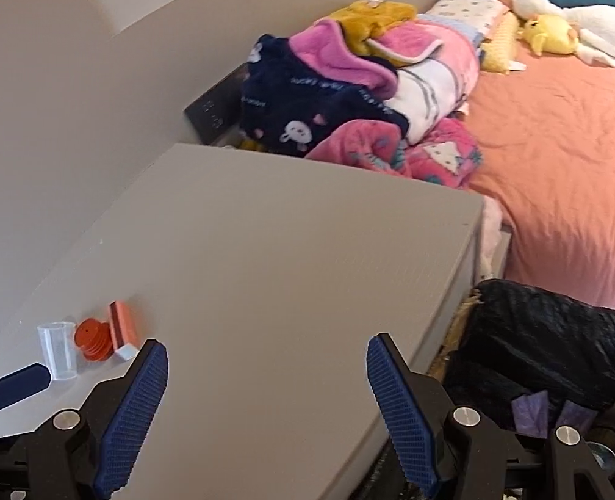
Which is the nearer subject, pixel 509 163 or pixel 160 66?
pixel 160 66

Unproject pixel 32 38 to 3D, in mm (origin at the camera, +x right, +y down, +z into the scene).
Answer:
(-369, -297, 349)

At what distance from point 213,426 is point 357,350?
123 mm

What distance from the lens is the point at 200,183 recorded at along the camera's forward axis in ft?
1.569

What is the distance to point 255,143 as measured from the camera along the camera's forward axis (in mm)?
638

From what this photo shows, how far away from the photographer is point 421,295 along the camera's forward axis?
0.912 feet

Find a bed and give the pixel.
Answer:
(603, 181)

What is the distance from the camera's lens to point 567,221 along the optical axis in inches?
23.28

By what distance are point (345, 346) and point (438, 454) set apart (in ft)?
0.661

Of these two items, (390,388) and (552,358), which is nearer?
(390,388)

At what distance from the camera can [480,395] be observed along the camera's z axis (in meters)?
0.426

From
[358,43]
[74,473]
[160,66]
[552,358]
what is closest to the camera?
[74,473]

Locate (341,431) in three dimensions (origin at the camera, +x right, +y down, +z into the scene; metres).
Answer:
(0.025, 0.121, 0.230)

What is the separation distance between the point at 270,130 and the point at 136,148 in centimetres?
21.9

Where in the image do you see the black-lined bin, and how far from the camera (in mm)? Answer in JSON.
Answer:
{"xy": [571, 358], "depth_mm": 328}

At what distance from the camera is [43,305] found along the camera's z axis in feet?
1.391

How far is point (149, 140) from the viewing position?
551mm

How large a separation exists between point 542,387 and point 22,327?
71.2cm

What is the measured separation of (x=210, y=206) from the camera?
0.438m
